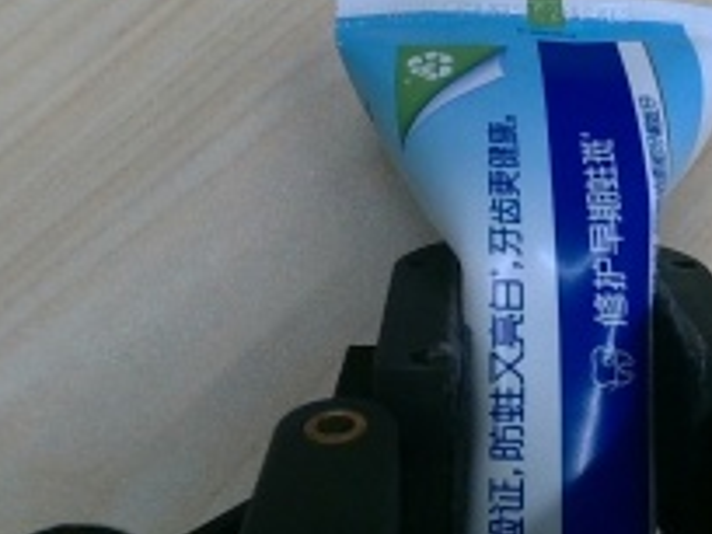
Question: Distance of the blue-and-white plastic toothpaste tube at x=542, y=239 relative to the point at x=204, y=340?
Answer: about 6.5 cm

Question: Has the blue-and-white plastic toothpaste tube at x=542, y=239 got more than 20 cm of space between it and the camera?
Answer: no

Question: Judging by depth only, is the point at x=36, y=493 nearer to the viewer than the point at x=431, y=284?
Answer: no

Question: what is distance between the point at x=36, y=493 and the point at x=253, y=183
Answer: about 5.8 cm

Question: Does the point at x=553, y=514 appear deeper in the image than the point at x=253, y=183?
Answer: no

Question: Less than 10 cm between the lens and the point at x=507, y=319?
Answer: yes

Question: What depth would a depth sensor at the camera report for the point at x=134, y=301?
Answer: about 12.8 cm

